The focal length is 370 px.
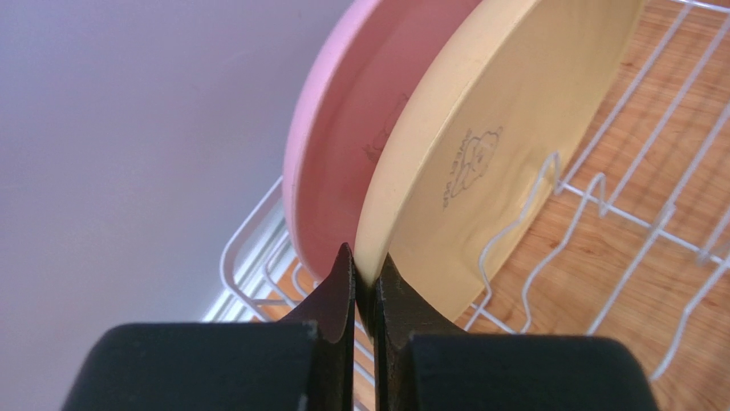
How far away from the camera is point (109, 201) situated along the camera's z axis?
0.813 ft

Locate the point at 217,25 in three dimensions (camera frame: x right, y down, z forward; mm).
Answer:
(-104, -124, 249)

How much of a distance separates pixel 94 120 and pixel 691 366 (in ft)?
1.30

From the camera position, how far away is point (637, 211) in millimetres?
270

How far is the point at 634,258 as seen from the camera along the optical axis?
10.23 inches

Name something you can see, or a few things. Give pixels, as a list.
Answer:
- tan-yellow plate (514, 128)
- pink plate (343, 145)

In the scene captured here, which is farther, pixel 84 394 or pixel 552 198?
pixel 552 198

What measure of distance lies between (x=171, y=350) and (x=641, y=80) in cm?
38.3

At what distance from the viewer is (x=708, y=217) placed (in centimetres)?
25.6

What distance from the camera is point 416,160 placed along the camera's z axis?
93 mm

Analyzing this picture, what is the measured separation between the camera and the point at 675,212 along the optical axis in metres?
0.26

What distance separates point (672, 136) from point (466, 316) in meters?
0.21

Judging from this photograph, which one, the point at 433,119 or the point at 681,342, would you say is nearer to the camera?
the point at 433,119

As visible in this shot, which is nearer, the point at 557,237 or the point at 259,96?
the point at 557,237

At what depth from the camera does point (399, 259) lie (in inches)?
6.02

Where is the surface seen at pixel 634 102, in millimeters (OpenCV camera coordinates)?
(216, -87, 299)

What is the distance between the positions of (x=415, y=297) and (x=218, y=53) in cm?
24.3

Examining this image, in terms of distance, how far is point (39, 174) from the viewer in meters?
0.21
